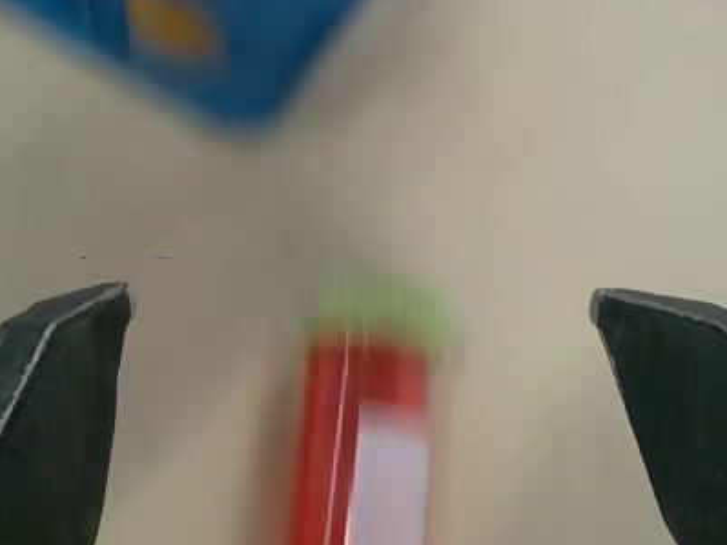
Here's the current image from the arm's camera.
Estimate the distance between the camera and point x=305, y=396.
[a] 18 centimetres
[b] 9 centimetres
a
What depth does the camera see point x=4, y=398 at?
[a] 1 centimetre
[b] 3 centimetres
[c] 6 centimetres
[d] 2 centimetres
c
In this picture, how far from the camera is point x=695, y=462?
[a] 53 centimetres
[b] 8 centimetres
[c] 29 centimetres
[d] 16 centimetres
b
Estimate how far from the lens point x=175, y=113 is.
[a] 20 centimetres
[b] 12 centimetres
a
